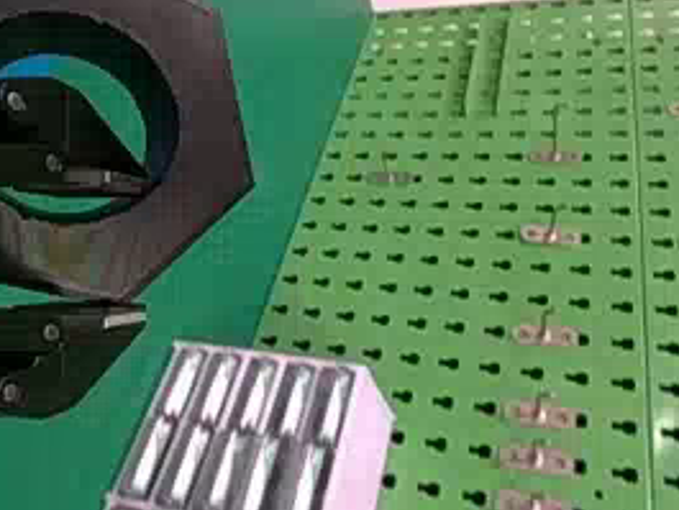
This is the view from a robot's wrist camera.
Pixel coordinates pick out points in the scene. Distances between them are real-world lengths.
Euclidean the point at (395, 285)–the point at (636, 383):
32.0 cm.
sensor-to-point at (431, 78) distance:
99.2 cm.
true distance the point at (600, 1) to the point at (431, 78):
35.3 cm.
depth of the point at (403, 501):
60.5 cm.
